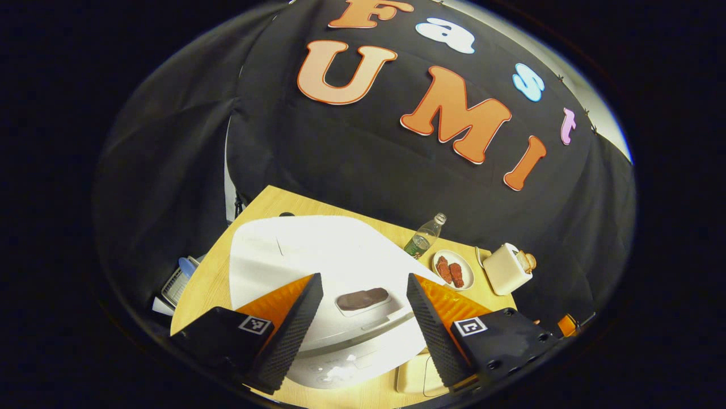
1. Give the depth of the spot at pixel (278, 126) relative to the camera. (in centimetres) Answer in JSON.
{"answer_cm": 58.1}
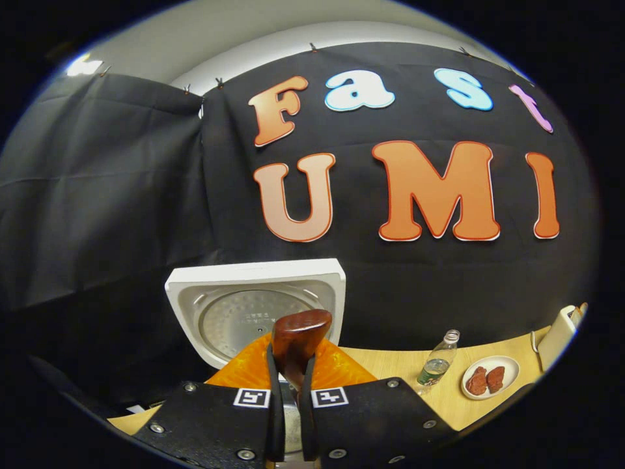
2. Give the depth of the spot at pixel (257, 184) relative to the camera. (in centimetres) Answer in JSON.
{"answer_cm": 71.0}
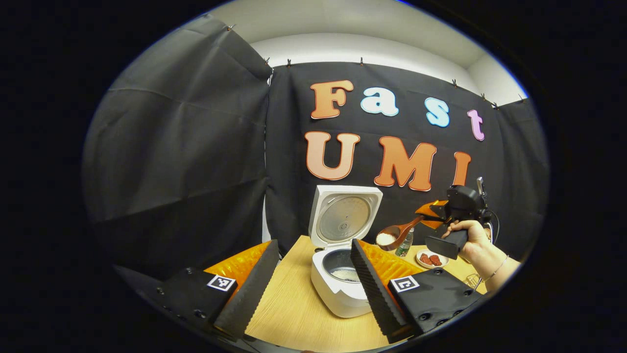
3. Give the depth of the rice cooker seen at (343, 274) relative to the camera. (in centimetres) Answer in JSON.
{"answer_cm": 47.9}
